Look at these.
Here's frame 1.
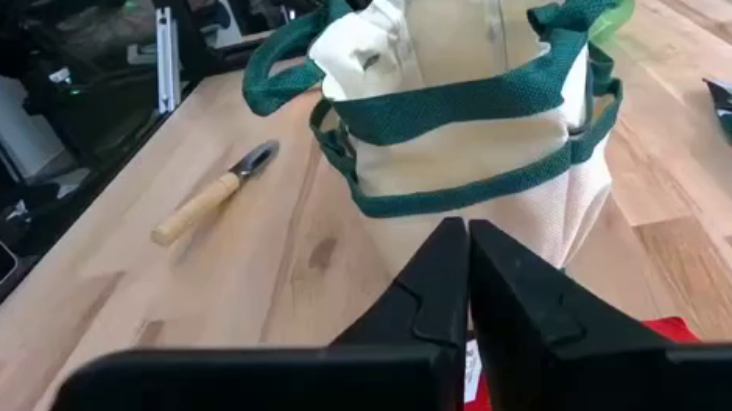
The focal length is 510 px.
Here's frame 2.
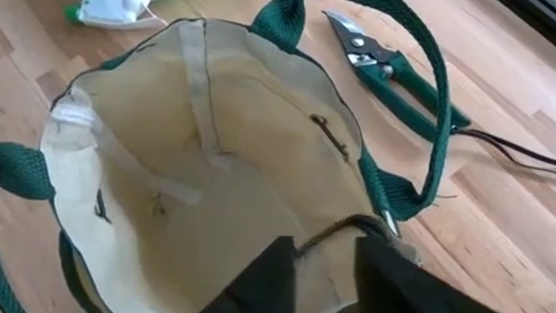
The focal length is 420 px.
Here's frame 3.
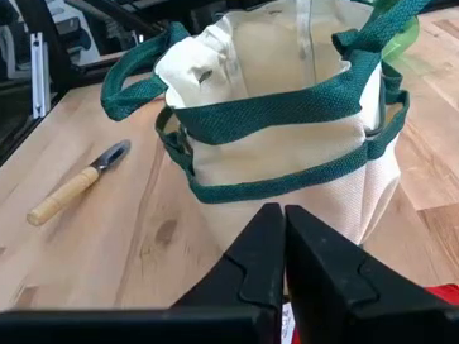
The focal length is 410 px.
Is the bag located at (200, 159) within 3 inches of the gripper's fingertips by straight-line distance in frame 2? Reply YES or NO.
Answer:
NO
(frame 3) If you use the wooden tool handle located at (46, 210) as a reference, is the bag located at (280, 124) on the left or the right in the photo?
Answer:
right
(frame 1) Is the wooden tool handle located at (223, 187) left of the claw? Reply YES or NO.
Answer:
YES
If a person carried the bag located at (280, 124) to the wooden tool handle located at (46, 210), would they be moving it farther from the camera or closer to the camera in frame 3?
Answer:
farther
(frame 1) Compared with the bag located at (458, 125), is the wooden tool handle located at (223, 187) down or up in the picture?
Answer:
down
